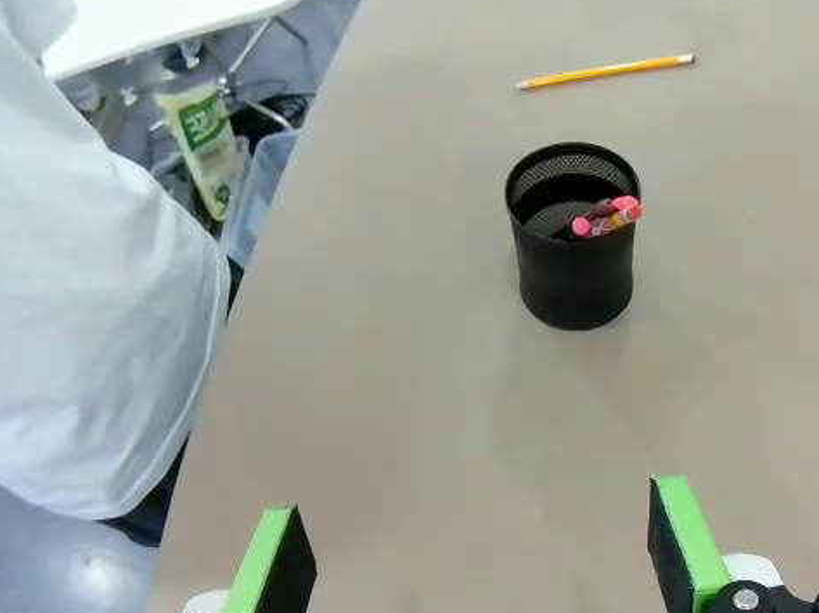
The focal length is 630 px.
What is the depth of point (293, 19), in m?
2.52
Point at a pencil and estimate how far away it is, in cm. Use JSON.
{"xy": [676, 59], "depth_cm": 55.5}
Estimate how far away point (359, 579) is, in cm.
37.2
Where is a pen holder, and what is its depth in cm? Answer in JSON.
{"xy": [575, 281], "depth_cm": 38.4}
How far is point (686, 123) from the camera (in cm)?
51.6
